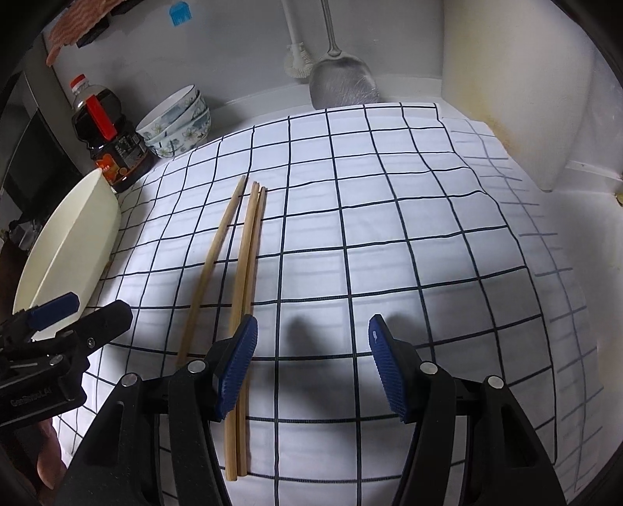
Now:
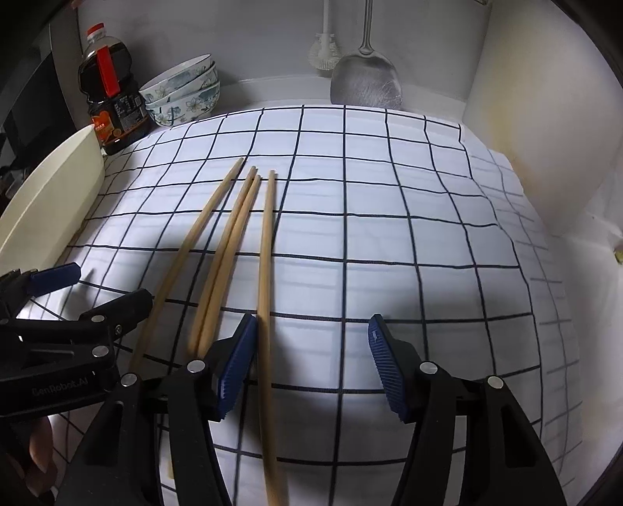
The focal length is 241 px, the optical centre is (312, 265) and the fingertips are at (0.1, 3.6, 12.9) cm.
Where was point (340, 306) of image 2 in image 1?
[345, 285]
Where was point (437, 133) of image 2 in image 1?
[415, 116]
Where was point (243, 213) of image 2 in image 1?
[257, 223]
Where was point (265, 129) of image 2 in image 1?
[259, 145]
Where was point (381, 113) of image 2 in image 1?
[359, 109]
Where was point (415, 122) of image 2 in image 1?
[392, 111]
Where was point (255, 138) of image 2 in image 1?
[252, 155]
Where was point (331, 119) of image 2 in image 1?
[316, 124]
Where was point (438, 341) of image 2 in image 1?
[435, 302]
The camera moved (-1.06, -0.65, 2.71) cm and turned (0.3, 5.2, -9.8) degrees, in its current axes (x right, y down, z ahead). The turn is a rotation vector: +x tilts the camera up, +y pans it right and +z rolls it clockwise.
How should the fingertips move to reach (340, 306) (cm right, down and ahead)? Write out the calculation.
Same point in image 1: (345, 285)
Lens distortion: small
Corrected for the turn = (345, 285) rotated by (-0.3, -5.2, 9.8) degrees = (319, 290)
Disparity in x = 319 - 340 = -21 px
Pixels from centre = 319 - 312 = 7 px
Depth = (focal length · move right - pixels from centre · move ahead) / disparity = (241 · (-1.06) - 7 · 2.71) / (-21) = (-255.46 - 18.97) / (-21) = -274.43 / (-21) = 13.1 cm
Right of the camera = (x - centre x) · depth / focal length = (340 - 312) · 13.1 / 241 = 1.5 cm
Down from the camera = (y - centre y) · depth / focal length = (306 - 265) · 13.1 / 241 = 2.2 cm
From the fingertips = (right, down, depth) - fingertips = (1.5, 2.2, 13.1) - (0.1, 3.6, 12.9) = (1.4, -1.4, 0.2) cm
Would closing now pinch that exact spot? maybe
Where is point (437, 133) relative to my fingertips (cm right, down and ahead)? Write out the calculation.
Same point in image 1: (415, 116)
Lens distortion: noticeable, but triangulation still works here
Corrected for the turn = (415, 116) rotated by (-0.3, -5.2, 9.8) degrees = (412, 140)
Disparity in x = 412 - 437 = -25 px
Pixels from centre = 412 - 312 = 100 px
Depth = (focal length · move right - pixels from centre · move ahead) / disparity = (241 · (-1.06) - 100 · 2.71) / (-25) = (-255.46 - 271) / (-25) = -526.46 / (-25) = 21.1 cm
Right of the camera ≈ 13.9 cm
Down from the camera ≈ -14.8 cm
From the fingertips = (right, down, depth) - fingertips = (13.9, -14.8, 21.1) - (0.1, 3.6, 12.9) = (13.8, -18.4, 8.2) cm
Would closing now pinch that exact spot? no
